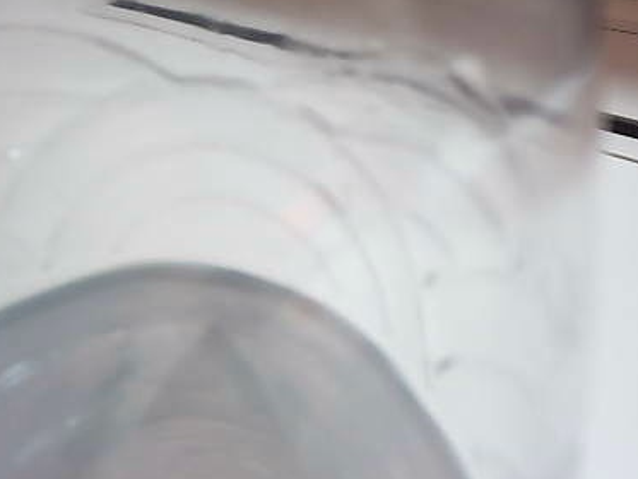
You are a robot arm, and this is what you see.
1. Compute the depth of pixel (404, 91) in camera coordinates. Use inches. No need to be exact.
16 inches
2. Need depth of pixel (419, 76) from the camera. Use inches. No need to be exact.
16 inches
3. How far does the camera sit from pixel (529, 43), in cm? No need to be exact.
43 centimetres
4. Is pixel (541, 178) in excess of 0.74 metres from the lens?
no
